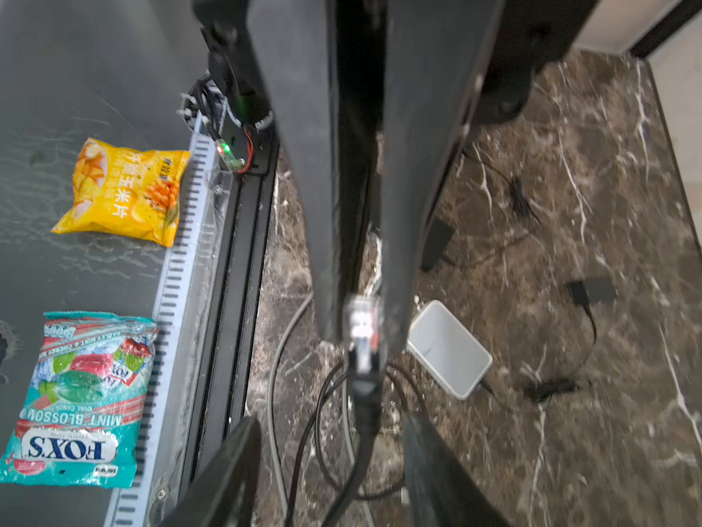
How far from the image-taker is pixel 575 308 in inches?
18.23

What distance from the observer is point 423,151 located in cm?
6.3

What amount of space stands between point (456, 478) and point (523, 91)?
0.106m

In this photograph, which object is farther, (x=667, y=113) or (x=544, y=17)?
(x=667, y=113)

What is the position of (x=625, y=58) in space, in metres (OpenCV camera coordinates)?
(0.551, -0.388, 0.625)

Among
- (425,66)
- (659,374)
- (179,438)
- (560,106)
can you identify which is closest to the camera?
(425,66)

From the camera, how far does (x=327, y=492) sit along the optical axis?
13.67 inches

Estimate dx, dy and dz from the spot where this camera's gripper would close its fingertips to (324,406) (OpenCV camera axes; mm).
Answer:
(-27, 117, 276)

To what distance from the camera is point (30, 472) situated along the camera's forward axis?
0.939ft

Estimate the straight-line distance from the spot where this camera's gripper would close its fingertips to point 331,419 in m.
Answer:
0.303

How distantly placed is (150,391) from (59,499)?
12.6 cm

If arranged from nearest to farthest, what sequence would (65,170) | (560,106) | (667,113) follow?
(65,170), (560,106), (667,113)

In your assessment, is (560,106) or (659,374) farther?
(560,106)

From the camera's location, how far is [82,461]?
294 millimetres

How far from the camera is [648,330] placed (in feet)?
1.555

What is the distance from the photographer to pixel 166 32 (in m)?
0.467

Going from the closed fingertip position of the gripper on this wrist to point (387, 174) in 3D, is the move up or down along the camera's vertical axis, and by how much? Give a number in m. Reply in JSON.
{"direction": "up", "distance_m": 0.068}

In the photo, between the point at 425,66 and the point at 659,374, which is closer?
the point at 425,66

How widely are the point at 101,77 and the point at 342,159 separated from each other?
577 millimetres

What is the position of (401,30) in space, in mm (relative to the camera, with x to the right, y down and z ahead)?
(10, -43, 58)

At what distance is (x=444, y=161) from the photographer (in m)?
0.065

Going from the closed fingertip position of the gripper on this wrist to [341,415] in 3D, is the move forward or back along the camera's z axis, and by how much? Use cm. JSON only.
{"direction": "forward", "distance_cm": 27.7}

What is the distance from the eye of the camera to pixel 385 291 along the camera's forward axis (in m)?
0.074

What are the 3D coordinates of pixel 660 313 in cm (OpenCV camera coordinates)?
(47.5, 7.2, 48.4)

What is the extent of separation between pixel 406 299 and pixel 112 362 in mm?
377

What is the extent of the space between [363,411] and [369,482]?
336 mm

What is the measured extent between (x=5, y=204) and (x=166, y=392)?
32.0 cm
